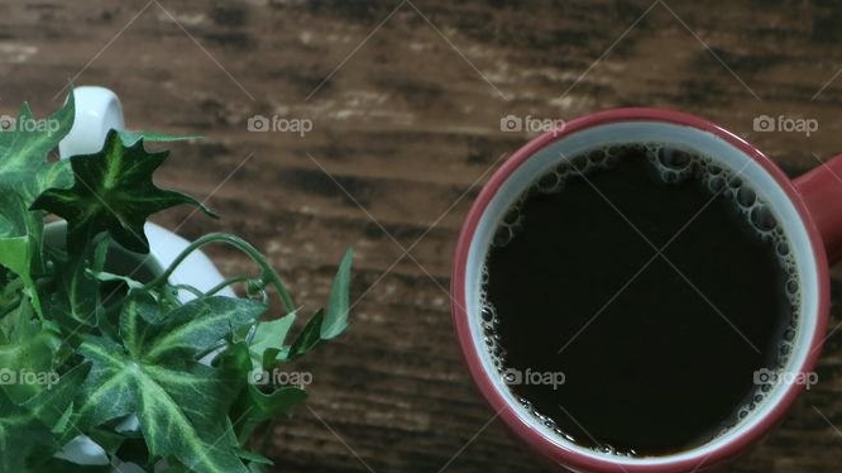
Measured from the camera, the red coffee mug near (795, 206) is 413mm away.
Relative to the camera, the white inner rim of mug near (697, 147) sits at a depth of 423mm.
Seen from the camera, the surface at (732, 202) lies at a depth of 429mm.
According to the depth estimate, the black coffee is 434mm from the camera.
